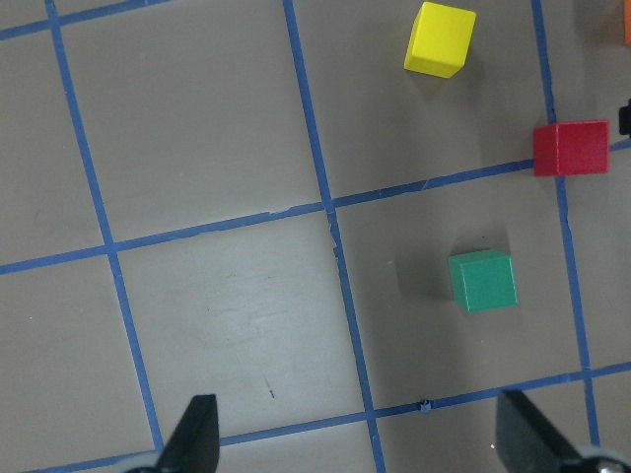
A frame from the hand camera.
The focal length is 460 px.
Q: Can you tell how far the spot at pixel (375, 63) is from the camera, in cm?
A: about 46.4 cm
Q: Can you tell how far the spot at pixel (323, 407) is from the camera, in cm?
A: about 50.5 cm
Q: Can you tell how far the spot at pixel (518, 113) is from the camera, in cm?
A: about 46.7 cm
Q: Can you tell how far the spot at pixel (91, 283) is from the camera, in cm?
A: about 49.4 cm
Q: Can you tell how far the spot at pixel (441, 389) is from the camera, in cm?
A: about 50.0 cm
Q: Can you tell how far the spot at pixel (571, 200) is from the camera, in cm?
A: about 47.6 cm
